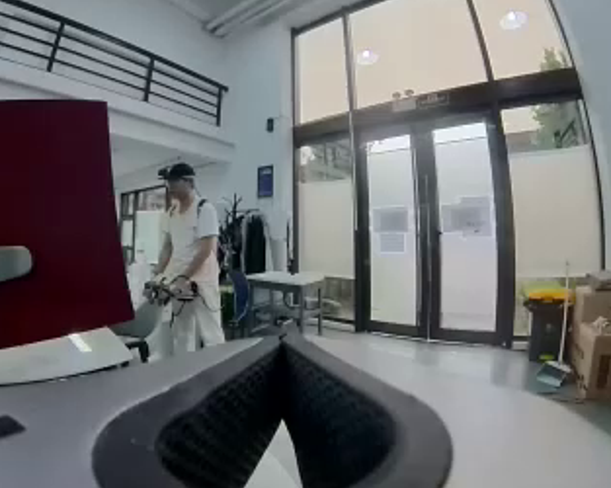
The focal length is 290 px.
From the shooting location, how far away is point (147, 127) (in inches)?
128.35

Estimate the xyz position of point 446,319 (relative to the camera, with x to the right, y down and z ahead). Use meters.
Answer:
(1.567, 0.869, 3.185)

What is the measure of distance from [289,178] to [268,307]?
1.814m

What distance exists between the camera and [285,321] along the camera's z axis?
11.561ft

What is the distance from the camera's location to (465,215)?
3.008 meters

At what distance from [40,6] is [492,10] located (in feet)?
18.237

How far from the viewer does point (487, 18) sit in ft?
8.526

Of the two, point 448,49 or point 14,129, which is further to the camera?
point 448,49

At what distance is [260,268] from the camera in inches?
146.62

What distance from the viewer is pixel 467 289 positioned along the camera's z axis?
3.048 m

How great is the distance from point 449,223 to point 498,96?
1493mm

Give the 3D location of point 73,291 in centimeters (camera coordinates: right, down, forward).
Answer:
(-20.4, 5.0, 22.0)

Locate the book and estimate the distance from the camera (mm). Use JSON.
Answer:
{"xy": [40, 213], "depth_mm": 198}

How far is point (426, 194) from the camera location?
320.8 centimetres

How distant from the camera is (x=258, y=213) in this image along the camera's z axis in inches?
155.07

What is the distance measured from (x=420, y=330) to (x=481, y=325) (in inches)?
26.38

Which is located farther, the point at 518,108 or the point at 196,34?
the point at 196,34

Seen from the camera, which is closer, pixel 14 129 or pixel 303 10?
pixel 14 129
